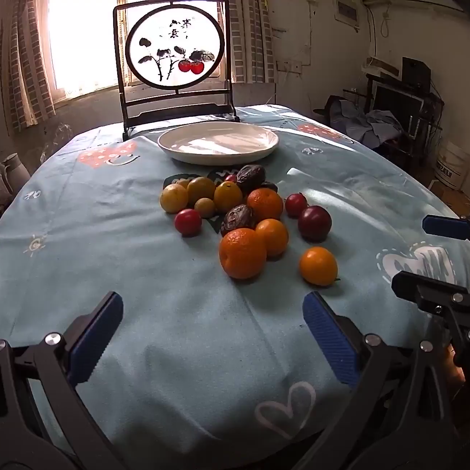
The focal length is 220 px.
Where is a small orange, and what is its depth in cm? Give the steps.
Position in the image: (273, 230)
Endpoints: (265, 219), (282, 252)
Size in pixels = sqrt((282 - 265)^2 + (252 - 219)^2) = 37 px
True size ≈ 3.7 cm
Distance from the camera = focal length * true size / size in pixels = 220 * 3.7 / 37 = 22.0 cm
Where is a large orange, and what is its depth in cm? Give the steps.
Position in the image: (243, 250)
Endpoints: (234, 229), (250, 277)
Size in pixels = sqrt((250 - 234)^2 + (277 - 229)^2) = 51 px
True size ≈ 4.4 cm
Distance from the camera = focal length * true size / size in pixels = 220 * 4.4 / 51 = 19.0 cm
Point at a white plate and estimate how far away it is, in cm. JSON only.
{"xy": [208, 142], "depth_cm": 48.0}
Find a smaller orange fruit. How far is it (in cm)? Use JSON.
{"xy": [317, 265], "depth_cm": 17.9}
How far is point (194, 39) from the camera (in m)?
0.480
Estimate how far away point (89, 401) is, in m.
0.105
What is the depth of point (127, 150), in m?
0.489
